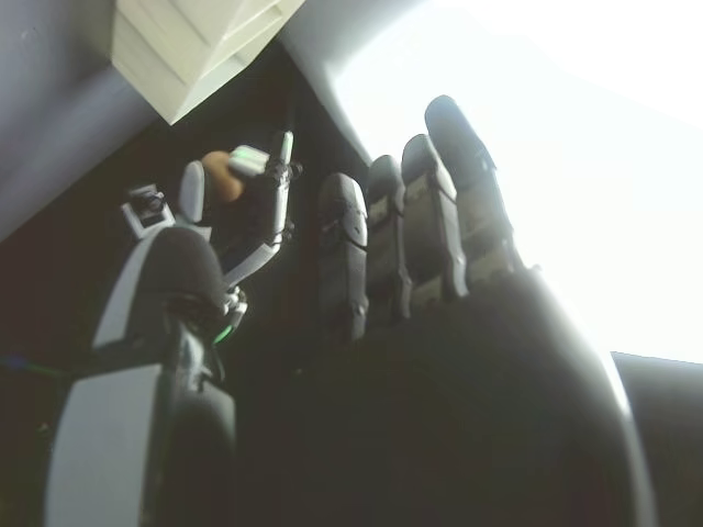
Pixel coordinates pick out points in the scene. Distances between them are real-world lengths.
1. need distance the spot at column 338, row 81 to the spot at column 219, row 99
It comes to 12 inches.
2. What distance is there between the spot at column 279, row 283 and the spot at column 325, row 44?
Best guess: 20 inches.
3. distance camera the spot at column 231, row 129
The depth is 31 inches.
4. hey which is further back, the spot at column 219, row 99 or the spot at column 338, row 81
I think the spot at column 219, row 99.
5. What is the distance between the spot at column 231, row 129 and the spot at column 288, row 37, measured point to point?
My estimate is 9 inches.
